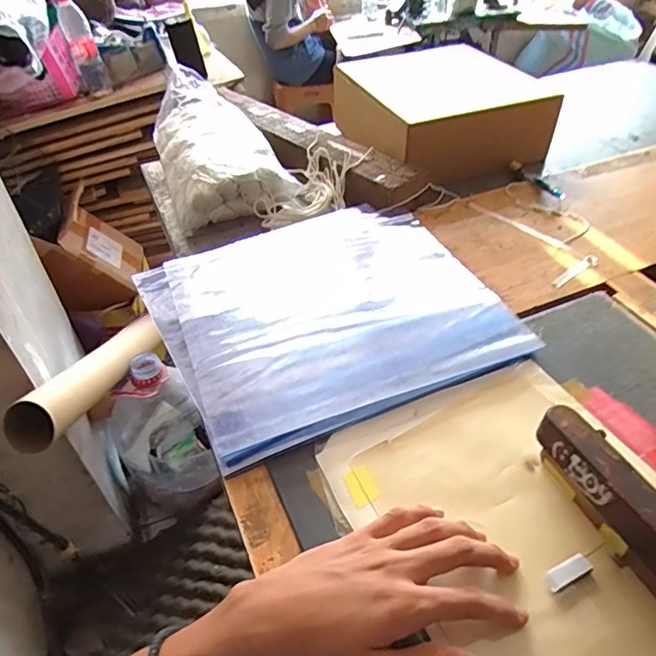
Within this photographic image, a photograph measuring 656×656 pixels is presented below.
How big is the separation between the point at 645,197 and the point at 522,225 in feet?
0.64

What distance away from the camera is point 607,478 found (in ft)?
1.09

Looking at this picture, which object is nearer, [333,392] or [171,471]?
[333,392]

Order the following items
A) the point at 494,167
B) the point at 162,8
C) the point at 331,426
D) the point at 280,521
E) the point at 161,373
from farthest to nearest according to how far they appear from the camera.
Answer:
the point at 162,8 > the point at 161,373 > the point at 494,167 > the point at 331,426 > the point at 280,521

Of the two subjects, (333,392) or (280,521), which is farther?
(333,392)

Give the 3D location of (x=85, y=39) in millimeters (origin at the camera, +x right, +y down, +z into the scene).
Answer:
(-632, -752, 1350)

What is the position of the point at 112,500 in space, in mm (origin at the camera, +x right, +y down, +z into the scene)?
(-496, 397, 1193)

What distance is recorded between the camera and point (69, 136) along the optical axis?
1373 millimetres

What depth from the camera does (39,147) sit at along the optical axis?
4.548ft

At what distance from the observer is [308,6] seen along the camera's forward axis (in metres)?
2.52

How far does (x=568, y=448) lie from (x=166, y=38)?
5.500 ft

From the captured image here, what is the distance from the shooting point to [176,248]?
688 millimetres

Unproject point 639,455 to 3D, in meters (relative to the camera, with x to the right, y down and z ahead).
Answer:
(0.246, 0.101, 0.411)

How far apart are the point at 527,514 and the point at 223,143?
601 millimetres

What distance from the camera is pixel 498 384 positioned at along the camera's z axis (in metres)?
0.47

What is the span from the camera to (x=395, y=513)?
354 mm

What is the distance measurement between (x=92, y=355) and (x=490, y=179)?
79.7 centimetres

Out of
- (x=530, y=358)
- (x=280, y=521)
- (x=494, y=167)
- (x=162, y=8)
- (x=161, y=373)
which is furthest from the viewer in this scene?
(x=162, y=8)

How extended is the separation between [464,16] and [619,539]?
271.0 cm

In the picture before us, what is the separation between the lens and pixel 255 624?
0.30 m

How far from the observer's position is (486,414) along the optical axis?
440 mm

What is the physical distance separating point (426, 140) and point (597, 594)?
1.883 ft
